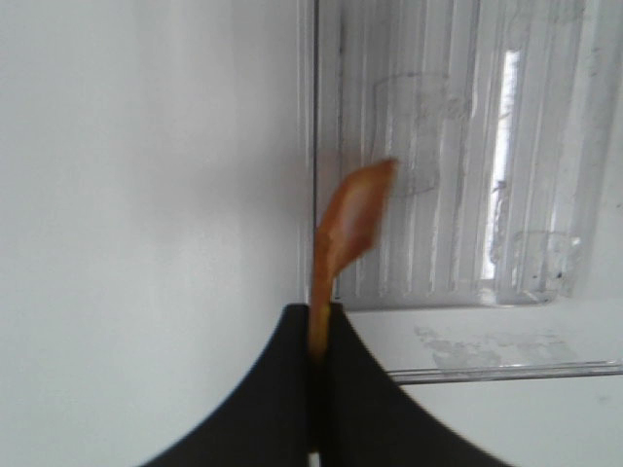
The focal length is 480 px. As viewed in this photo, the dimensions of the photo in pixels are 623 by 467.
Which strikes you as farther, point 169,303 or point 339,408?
point 169,303

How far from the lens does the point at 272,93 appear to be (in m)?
0.206

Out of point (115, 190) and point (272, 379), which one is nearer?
point (272, 379)

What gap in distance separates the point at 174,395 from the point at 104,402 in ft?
0.111

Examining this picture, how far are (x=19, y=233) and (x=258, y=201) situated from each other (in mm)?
105

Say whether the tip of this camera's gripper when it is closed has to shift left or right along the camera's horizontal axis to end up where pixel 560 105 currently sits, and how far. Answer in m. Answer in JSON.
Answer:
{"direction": "right", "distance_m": 0.109}

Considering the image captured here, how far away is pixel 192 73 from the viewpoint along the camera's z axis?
0.207 meters

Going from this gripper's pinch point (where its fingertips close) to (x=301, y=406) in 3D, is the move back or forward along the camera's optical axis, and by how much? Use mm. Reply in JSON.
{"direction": "back", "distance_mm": 45}

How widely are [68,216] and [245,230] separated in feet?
0.248

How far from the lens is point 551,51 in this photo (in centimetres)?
20.7

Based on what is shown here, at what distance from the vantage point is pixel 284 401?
7.6 centimetres

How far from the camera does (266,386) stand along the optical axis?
0.081m

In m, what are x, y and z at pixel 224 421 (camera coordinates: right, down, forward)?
(-0.012, 0.030, 0.070)

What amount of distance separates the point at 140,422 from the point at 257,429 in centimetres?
19.7

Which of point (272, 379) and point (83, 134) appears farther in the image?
point (83, 134)

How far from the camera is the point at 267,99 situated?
0.206 m

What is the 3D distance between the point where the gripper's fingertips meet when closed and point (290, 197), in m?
0.099

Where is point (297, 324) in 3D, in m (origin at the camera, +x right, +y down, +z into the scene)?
(-0.003, 0.024, 0.105)

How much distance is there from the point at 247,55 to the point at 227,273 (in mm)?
97

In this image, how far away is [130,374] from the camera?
9.10 inches

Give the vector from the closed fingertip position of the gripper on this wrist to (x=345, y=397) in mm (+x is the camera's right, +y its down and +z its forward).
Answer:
(6, -2, -43)

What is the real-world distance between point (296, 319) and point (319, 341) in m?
0.011

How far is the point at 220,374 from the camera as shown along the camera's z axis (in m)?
0.232

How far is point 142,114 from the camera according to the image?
0.682 ft

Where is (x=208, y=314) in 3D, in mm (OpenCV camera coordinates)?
(-47, 48, 225)
